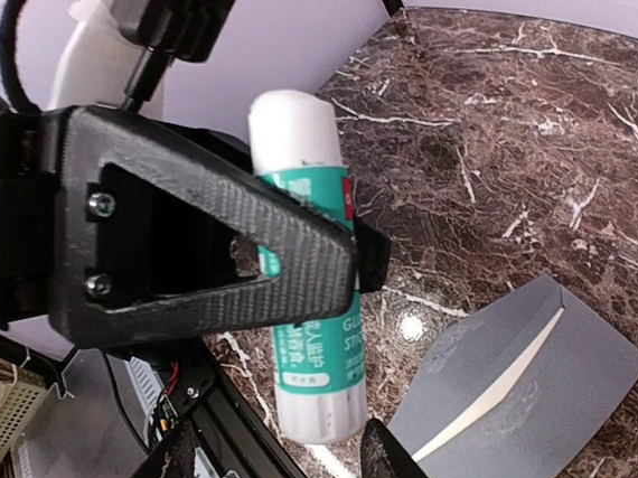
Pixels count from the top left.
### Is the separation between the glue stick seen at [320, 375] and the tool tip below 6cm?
yes

